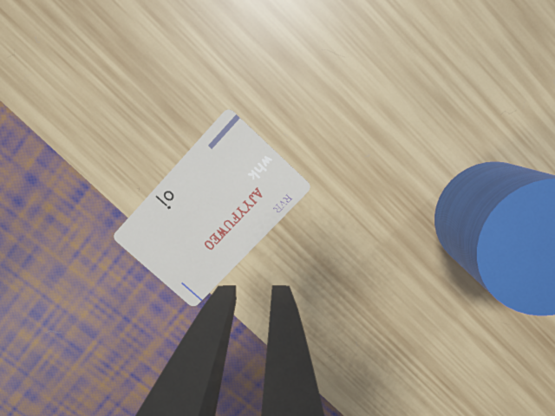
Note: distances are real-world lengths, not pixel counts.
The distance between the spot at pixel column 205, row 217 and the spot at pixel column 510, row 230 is 13 centimetres.
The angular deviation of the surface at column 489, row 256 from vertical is 90°.
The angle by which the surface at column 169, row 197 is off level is 0°.
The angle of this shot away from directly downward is 12°.
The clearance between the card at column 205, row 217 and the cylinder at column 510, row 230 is 6 centimetres.
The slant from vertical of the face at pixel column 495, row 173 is 0°.
